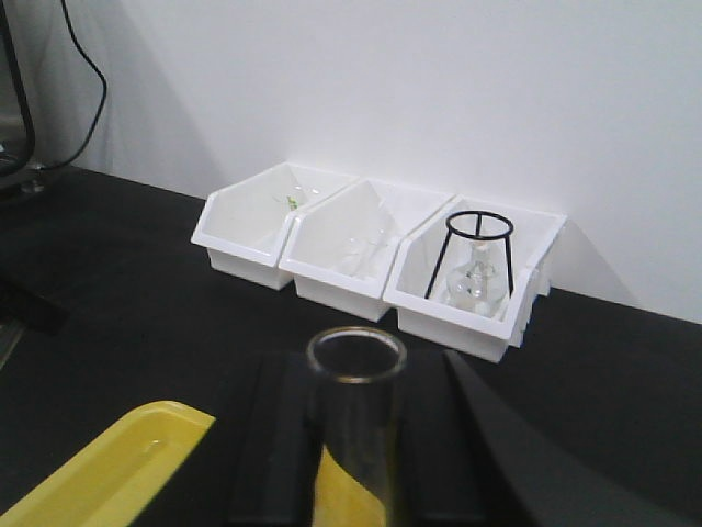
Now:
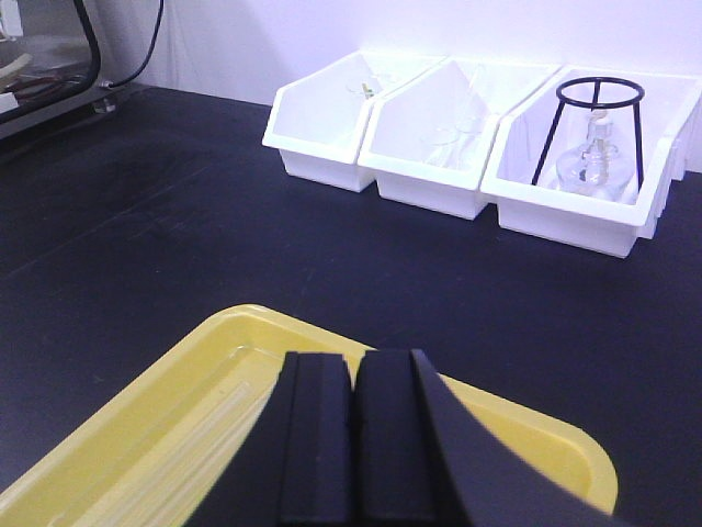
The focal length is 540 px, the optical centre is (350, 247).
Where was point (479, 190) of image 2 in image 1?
[382, 299]
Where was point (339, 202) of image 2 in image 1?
[259, 299]
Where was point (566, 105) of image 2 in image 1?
[453, 234]
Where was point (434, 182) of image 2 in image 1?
[344, 289]
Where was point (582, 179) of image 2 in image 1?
[469, 291]
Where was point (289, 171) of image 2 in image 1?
[214, 266]
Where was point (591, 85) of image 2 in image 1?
[475, 216]
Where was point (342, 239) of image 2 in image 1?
[260, 336]
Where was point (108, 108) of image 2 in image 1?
[35, 188]
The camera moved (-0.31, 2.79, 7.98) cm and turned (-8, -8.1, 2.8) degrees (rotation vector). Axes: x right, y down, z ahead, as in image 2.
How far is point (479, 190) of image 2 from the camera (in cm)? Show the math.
Same point in image 1: (382, 299)
Lens distortion: small
Corrected for the turn = (382, 299) rotated by (8, 8.1, -2.8) degrees = (460, 220)
Disparity in y = 220 − 190 = 30 px
Pixels from centre = 220 − 247 = -27 px
Depth = (focal length × move down − pixels from centre × move ahead) / disparity = (540 × 2.79 − (-27) × 7.98) / 30 = (1506.6 − (-215.46)) / 30 = 1722.06 / 30 = 57.4 cm
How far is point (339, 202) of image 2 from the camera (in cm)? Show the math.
Same point in image 1: (259, 299)
Lens distortion: small
Corrected for the turn = (259, 299) rotated by (8, 8.1, -2.8) degrees = (337, 226)
Disparity in y = 226 − 202 = 24 px
Pixels from centre = 226 − 247 = -21 px
Depth = (focal length × move down − pixels from centre × move ahead) / disparity = (540 × 2.79 − (-21) × 7.98) / 24 = (1506.6 − (-167.58)) / 24 = 1674.18 / 24 = 69.8 cm
